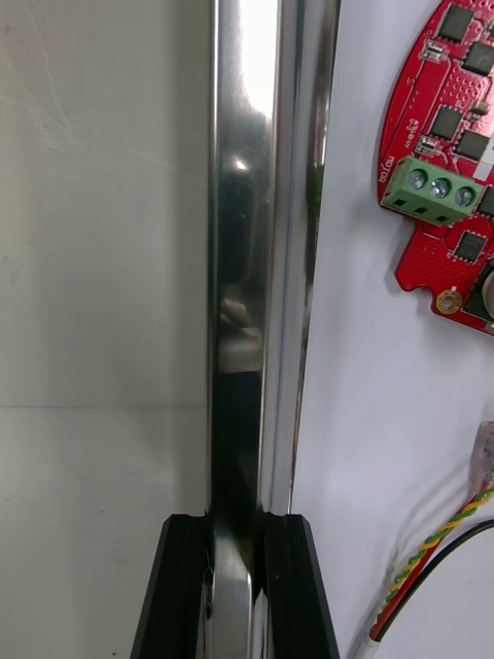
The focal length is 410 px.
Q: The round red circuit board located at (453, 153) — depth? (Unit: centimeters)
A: 9.3 cm
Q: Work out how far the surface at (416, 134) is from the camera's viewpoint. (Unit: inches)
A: 3.6 in
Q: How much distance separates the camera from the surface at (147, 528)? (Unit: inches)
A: 4.9 in
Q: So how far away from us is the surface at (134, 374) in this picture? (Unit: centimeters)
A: 11.0 cm
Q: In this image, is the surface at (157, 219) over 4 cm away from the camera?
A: yes
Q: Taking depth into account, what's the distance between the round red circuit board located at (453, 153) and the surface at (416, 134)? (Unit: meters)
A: 0.010 m
